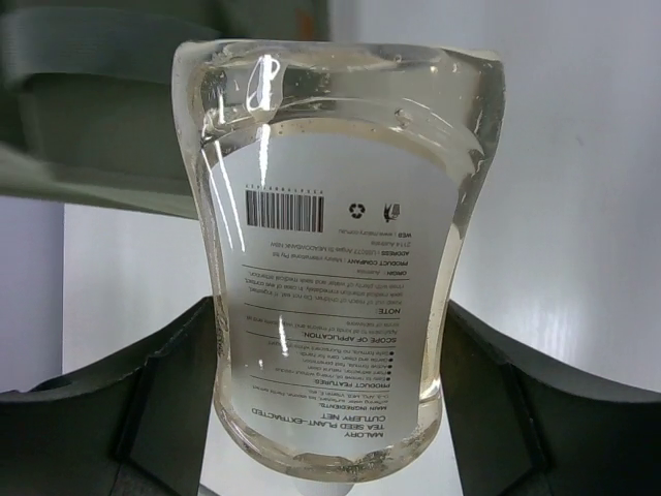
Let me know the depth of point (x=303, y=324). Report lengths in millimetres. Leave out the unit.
110
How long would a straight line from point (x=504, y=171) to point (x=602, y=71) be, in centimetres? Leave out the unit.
10.7
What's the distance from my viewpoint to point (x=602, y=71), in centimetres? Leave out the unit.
33.1
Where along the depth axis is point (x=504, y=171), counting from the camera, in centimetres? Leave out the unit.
37.4
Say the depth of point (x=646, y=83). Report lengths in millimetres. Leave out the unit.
316
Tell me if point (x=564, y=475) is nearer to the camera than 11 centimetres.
Yep
